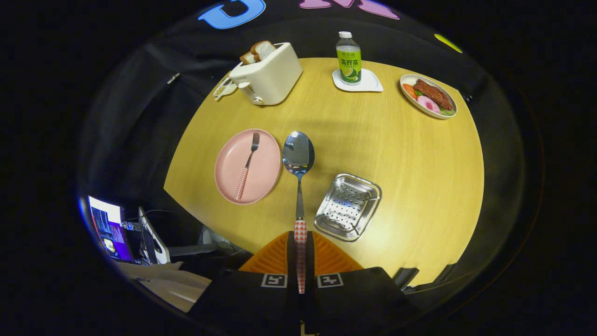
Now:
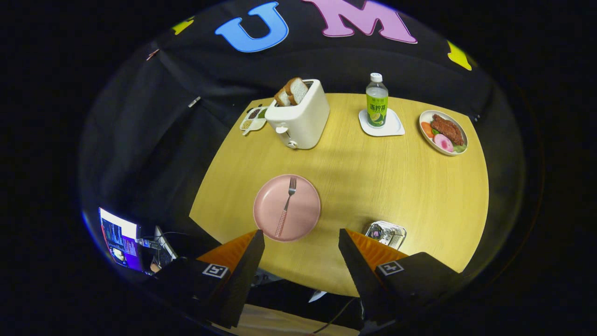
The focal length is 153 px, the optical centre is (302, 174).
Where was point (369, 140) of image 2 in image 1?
[342, 95]
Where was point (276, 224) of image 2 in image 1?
[236, 184]
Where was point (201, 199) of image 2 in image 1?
[174, 169]
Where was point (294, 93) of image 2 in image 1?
[259, 53]
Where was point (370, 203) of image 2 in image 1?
[340, 156]
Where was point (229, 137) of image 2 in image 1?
[203, 105]
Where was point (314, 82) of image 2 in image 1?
[284, 44]
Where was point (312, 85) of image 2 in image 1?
[280, 46]
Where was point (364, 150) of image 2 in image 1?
[335, 105]
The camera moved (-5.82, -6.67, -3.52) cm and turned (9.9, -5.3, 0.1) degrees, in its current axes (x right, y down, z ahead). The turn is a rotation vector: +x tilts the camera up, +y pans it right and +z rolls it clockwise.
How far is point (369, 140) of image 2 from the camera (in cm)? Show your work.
Match in image 1: (342, 95)
Lens distortion: too large to triangulate
Depth by eye ≈ 41.6 cm
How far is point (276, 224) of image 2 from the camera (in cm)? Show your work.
Match in image 1: (236, 184)
Lens distortion: too large to triangulate
Depth by eye ≈ 40.4 cm
